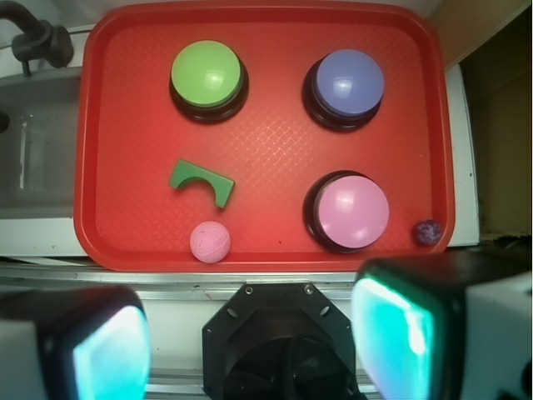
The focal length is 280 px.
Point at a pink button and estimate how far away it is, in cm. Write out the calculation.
Position in the image: (352, 203)
Edges: (353, 176), (353, 247)
Size in the image = 247 - 176 = 71 px
True size ≈ 6.8 cm
Distance = focal length × true size / size in the image = 280 × 6.8 / 71 = 26.8 cm
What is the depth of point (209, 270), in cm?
27.2
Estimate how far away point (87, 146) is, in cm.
27.7
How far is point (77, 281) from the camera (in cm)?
27.9
